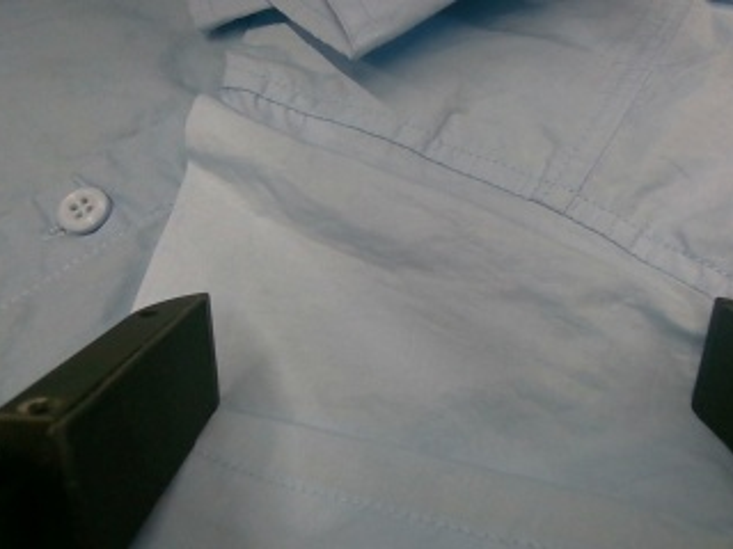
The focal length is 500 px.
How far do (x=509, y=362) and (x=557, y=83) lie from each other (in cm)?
7.0

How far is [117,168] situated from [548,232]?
9.3 centimetres

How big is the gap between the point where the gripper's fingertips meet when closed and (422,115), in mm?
43

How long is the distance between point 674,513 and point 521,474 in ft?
0.08

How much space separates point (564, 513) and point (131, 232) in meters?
0.10

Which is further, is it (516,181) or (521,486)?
(516,181)

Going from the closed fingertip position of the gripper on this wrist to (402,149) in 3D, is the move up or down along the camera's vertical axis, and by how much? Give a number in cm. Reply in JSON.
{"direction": "up", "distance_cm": 3.4}

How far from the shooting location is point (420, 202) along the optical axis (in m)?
0.10

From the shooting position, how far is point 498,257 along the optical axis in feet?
0.30

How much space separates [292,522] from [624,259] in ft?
0.23

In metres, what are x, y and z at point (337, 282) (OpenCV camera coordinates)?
(-0.005, 0.002, 0.097)

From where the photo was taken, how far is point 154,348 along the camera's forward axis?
66 mm

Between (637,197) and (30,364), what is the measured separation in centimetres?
11.8

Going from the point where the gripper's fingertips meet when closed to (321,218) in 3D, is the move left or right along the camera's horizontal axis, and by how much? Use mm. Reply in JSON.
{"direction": "left", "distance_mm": 27}

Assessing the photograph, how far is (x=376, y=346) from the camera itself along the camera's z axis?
3.47 inches

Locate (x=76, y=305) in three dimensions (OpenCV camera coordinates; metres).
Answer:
(-0.054, 0.006, 0.098)

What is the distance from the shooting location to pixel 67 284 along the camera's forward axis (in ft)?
0.33

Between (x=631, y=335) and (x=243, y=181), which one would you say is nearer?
(x=631, y=335)

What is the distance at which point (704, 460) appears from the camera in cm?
7.4

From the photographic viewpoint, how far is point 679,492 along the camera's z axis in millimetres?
73

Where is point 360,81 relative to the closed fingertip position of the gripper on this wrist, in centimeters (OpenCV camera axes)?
(-1.9, -5.3, 1.0)

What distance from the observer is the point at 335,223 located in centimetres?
10.3

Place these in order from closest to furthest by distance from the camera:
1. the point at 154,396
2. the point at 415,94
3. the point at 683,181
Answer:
the point at 154,396
the point at 683,181
the point at 415,94

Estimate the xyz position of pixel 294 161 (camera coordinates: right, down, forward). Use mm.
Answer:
(-15, -24, 108)

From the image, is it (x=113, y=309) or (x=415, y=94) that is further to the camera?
(x=415, y=94)

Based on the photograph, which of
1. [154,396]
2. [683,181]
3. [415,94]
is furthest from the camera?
[415,94]

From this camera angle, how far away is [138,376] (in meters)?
0.06
